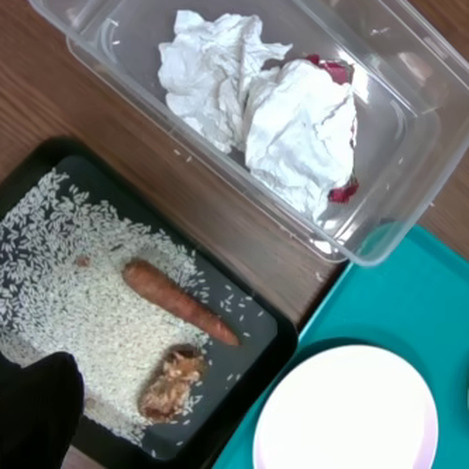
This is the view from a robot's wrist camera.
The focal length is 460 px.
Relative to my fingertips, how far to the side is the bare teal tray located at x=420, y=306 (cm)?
That's 12.2 centimeters right.
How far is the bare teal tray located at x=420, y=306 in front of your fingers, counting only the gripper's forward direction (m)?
It's 0.314 meters.
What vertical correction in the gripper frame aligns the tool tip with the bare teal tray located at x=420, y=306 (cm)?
Move 21.9 centimeters down.
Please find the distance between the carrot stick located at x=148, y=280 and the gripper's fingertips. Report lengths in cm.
roughly 31.6 centimeters
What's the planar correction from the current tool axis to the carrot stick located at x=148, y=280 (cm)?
It's 12.9 centimeters left and 14.5 centimeters down.
